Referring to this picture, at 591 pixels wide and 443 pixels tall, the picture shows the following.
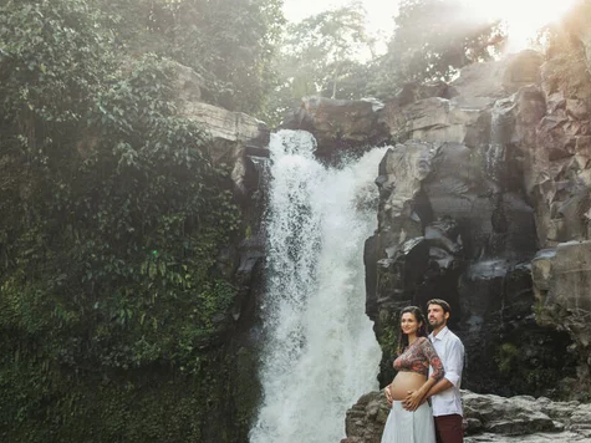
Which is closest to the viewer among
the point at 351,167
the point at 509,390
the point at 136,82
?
the point at 509,390

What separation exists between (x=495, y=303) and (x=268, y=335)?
4.93 m

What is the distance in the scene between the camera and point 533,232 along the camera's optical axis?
13.2 m

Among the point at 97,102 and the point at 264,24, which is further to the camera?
the point at 264,24

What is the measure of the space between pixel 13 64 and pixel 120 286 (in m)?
5.15

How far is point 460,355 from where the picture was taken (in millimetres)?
4875

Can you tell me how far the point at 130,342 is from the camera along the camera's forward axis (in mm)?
12543

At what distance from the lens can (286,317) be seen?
13.8 meters

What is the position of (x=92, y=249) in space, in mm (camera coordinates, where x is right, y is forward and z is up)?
(-4335, 12836, -598)

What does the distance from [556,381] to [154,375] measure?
314 inches

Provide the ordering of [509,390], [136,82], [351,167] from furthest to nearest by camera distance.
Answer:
1. [351,167]
2. [136,82]
3. [509,390]

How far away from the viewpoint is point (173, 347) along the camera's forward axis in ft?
41.6

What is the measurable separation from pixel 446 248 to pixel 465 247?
21.8 inches

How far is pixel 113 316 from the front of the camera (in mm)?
12634

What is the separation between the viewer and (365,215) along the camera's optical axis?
15.3 meters

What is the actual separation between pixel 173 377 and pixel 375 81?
17806 mm

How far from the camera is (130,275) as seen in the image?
13.0m

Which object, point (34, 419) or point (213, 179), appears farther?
point (213, 179)

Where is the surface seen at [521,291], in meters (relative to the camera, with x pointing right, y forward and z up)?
(4.50, 12.22, -1.40)

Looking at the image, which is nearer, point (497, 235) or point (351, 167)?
point (497, 235)

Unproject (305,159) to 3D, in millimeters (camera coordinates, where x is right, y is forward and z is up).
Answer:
(267, 16672, 1684)

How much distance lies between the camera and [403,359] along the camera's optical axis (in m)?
4.96

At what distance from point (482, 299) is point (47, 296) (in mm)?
9002
